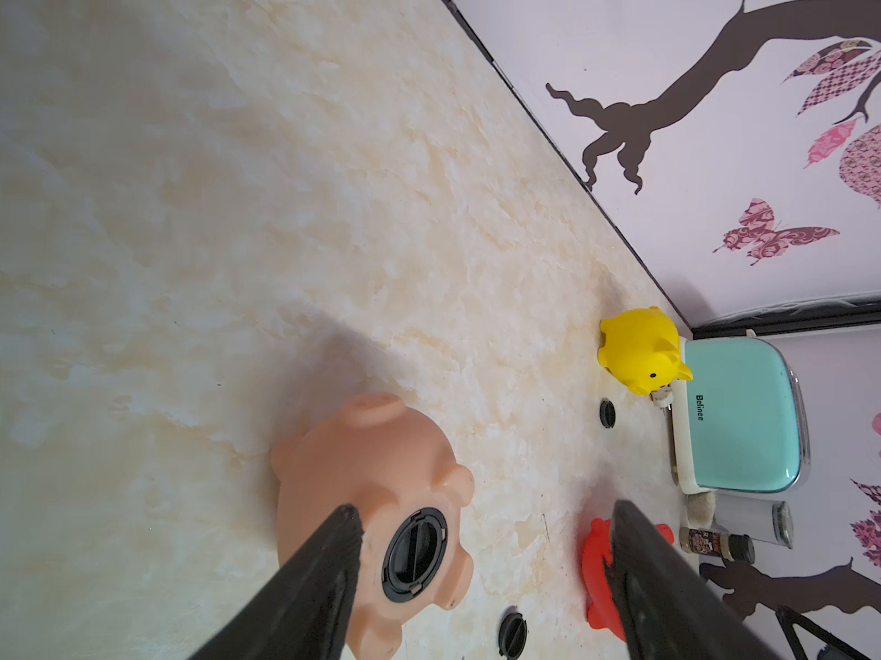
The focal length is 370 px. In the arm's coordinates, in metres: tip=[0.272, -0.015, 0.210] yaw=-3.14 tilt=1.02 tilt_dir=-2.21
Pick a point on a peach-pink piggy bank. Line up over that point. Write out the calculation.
Peach-pink piggy bank: pixel (372, 473)
Spot straight below the gripper: (298, 479)
Offset right in the image ≈ 0.025 m
Offset up in the image ≈ 0.003 m
Image right, in the arm's axes = (cos(yaw), sin(yaw)) = (cos(-3.14), sin(-3.14)) = (-1.000, -0.002)
Image up, in the arm's axes = (-sin(yaw), cos(yaw)) = (0.002, -1.000)
Move = offset right × image right + offset up × image up = 0.025 × (-1.000, -0.002) + 0.003 × (0.002, -1.000) = (-0.025, -0.003) m
Target = tip + move = (0.272, -0.015) + (-0.025, -0.003) = (0.247, -0.018) m
Length of the move = √((-0.025)² + (-0.003)²) = 0.025 m
Lined up to begin with (within 0.02 m)? 0.025 ≥ 0.02, so no
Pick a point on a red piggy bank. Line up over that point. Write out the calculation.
Red piggy bank: pixel (594, 571)
Spot straight below the gripper: (298, 479)
Offset right in the image ≈ 0.358 m
Offset up in the image ≈ -0.124 m
Image right, in the arm's axes = (cos(yaw), sin(yaw)) = (cos(-3.14), sin(-3.14)) = (-1.000, -0.002)
Image up, in the arm's axes = (-sin(yaw), cos(yaw)) = (0.002, -1.000)
Move = offset right × image right + offset up × image up = 0.358 × (-1.000, -0.002) + (-0.124) × (0.002, -1.000) = (-0.358, 0.123) m
Target = tip + move = (0.272, -0.015) + (-0.358, 0.123) = (-0.086, 0.108) m
Length of the move = √((-0.358)² + 0.123²) = 0.379 m
Lined up to begin with (within 0.02 m)? 0.379 ≥ 0.02, so no
